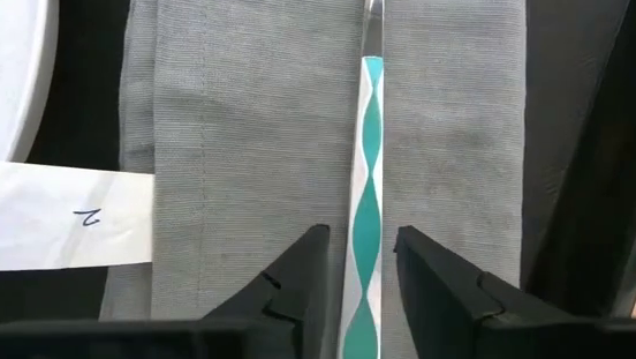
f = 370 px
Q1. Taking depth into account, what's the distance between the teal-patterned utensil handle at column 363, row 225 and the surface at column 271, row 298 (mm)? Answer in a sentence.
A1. The real-world distance between the teal-patterned utensil handle at column 363, row 225 and the surface at column 271, row 298 is approximately 52 millimetres.

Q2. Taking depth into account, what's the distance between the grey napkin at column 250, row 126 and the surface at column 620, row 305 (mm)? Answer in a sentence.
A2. The real-world distance between the grey napkin at column 250, row 126 and the surface at column 620, row 305 is approximately 128 millimetres.

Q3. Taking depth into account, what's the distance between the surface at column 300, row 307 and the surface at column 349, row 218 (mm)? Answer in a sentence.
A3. The real-world distance between the surface at column 300, row 307 and the surface at column 349, row 218 is approximately 52 millimetres.

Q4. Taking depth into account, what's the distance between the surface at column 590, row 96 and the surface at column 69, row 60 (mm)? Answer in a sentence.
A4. The real-world distance between the surface at column 590, row 96 and the surface at column 69, row 60 is approximately 168 millimetres.

